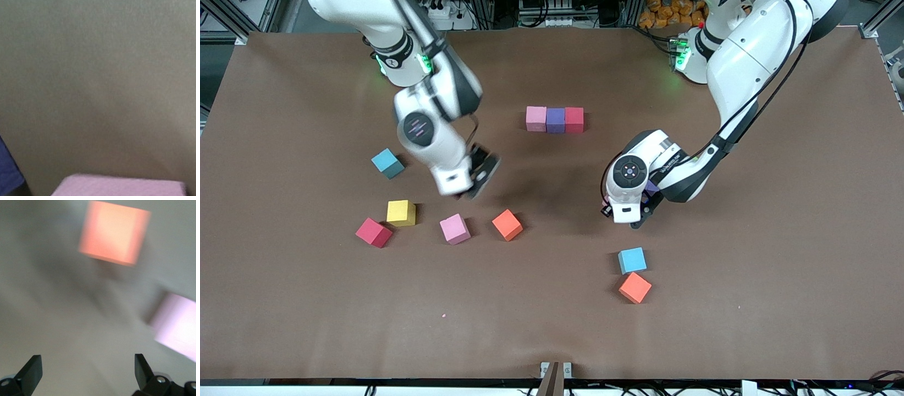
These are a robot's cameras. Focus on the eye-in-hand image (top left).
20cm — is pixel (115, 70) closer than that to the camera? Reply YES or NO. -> YES
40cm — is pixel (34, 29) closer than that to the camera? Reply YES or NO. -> YES
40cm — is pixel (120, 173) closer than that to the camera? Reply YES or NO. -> YES
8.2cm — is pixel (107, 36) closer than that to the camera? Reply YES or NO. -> NO
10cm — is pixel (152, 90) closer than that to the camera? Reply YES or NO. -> NO
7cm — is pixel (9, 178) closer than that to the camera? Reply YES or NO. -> NO
